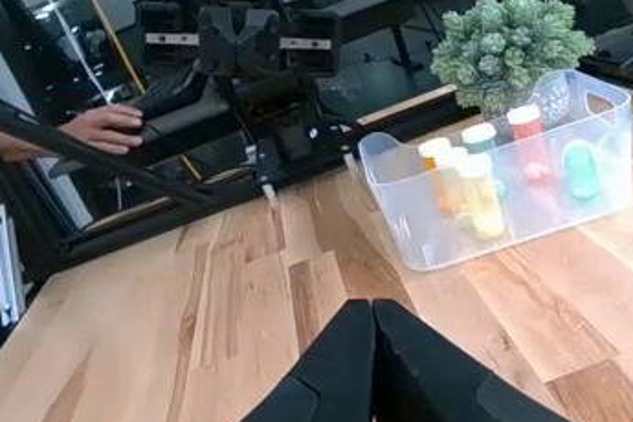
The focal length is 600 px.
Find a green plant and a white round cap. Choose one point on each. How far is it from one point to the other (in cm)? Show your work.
Green plant: pixel (514, 39), depth ≈ 56.3 cm
White round cap: pixel (477, 134), depth ≈ 49.3 cm
Offset across the image ≈ 11.4 cm
Depth offset = 56.3 - 49.3 = 7.0 cm
Distance = √(offset across the image² + depth offset²) = √(11.4² + 7.0²) = 13.4 cm
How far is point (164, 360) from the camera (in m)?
0.467
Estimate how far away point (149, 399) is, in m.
0.427
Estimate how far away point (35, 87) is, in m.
3.456
